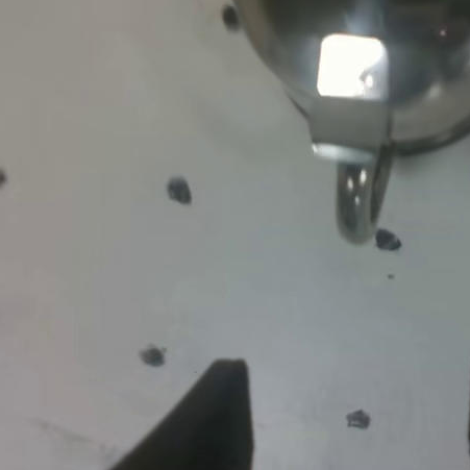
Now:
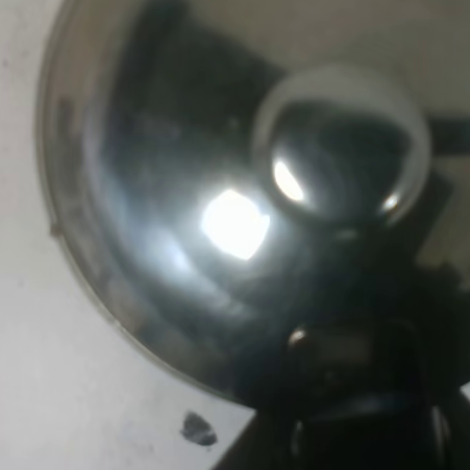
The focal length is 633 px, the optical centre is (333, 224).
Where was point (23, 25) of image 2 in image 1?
[194, 3]
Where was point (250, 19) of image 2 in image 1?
out of view
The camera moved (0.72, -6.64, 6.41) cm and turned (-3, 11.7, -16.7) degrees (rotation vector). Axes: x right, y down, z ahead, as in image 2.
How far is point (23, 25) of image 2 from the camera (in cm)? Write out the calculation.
In image 1: (194, 3)
Lens distortion: small
Without the rotation = (194, 3) rotated by (3, -11.7, 16.7) degrees = (130, -102)
Parallax in y = -102 - 25 = -127 px
Pixels from centre = -102 - 224 = -326 px
Depth = (focal length * move down - pixels from centre * move ahead) / parallax = (633 * (-6.64) - (-326) * 6.41) / (-127) = (-4203.12 - (-2089.66)) / (-127) = -2113.46 / (-127) = 16.6 cm
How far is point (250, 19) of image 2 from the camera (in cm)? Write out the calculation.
In image 1: out of view, so can't triangulate
Estimated depth ≈ 16.6 cm
